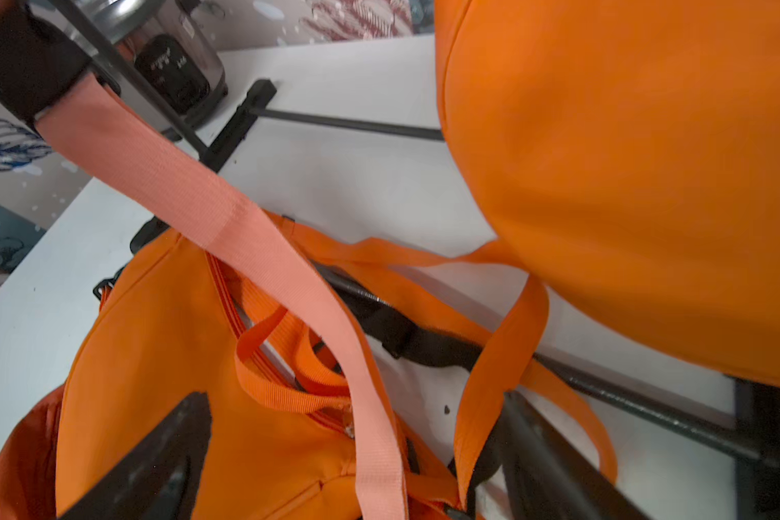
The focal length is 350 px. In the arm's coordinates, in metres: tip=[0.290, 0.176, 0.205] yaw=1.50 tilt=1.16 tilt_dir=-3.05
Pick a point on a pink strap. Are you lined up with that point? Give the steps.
Pink strap: pixel (90, 127)
Where the gripper would land if it went straight down: (446, 466)
Error right in the image: about -0.130 m
Error up in the image: about 0.120 m
Image right, in the arm's axes = (cos(yaw), sin(yaw)) = (cos(1.50), sin(1.50)) = (0.071, 0.997)
Image up, in the arm's axes = (-sin(yaw), cos(yaw)) = (-0.997, 0.071)
Move = error right * image right + error up * image up = -0.130 * (0.071, 0.997) + 0.120 * (-0.997, 0.071) = (-0.129, -0.121) m
New position = tip + move = (0.290, 0.176) + (-0.129, -0.121) = (0.161, 0.055) m
Length of the move = sqrt((-0.129)^2 + (-0.121)^2) = 0.177 m
Lined up (within 0.02 m)? 0.177 >= 0.02, so no
